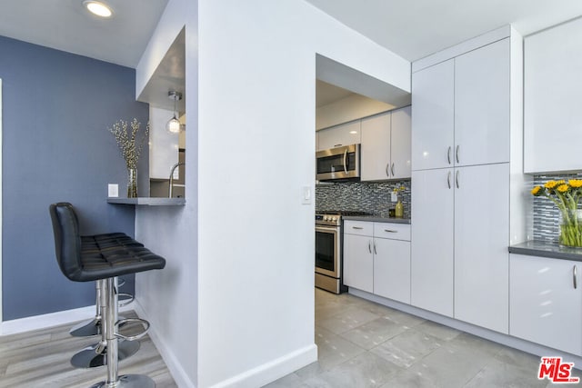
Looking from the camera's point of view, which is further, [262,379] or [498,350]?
[498,350]

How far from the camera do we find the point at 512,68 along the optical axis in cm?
221

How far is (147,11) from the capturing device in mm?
2020

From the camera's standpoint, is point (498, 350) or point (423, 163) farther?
point (423, 163)

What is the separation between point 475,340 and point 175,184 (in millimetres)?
3500

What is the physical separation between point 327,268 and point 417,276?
3.57ft

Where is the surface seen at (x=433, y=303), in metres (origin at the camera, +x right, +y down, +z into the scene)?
(1.24, 0.95, 2.58)

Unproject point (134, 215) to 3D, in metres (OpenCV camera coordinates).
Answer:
(-1.55, 0.22, 2.94)

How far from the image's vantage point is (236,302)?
1620mm

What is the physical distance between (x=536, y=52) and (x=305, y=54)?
1.81 metres

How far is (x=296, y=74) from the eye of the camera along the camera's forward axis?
6.21 ft

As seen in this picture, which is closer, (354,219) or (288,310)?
(288,310)

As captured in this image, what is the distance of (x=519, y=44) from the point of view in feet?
7.54

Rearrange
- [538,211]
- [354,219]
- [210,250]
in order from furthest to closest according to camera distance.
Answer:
1. [354,219]
2. [538,211]
3. [210,250]

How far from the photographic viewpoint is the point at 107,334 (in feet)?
5.33

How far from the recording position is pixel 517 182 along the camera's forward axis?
2.25m

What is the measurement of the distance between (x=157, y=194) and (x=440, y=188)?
3058 millimetres

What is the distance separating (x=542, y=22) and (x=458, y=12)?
0.67 m

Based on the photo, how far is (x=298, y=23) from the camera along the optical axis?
1.91 meters

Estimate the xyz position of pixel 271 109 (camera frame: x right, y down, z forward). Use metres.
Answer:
(-0.12, -0.50, 1.77)

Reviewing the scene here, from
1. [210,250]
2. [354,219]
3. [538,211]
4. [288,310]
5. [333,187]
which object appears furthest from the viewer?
[333,187]

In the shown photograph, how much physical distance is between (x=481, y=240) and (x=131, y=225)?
10.2 ft

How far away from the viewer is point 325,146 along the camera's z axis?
4.11 metres
